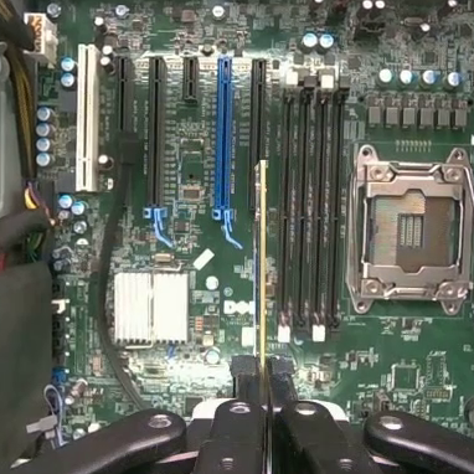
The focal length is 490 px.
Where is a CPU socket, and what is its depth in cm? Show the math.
Location: (412, 227)
Opposite edges: (408, 299), (412, 162)
Size in pixels = √((412 - 408)² + (299 - 162)²) = 137 px
Actual size ≈ 8.4 cm
Depth = focal length · actual size / size in pixels = 490 · 8.4 / 137 = 30.0 cm
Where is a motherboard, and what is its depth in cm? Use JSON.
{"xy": [192, 152], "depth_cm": 29.9}
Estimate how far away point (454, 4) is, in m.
0.282
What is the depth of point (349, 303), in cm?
30.2
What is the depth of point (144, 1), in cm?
29.5
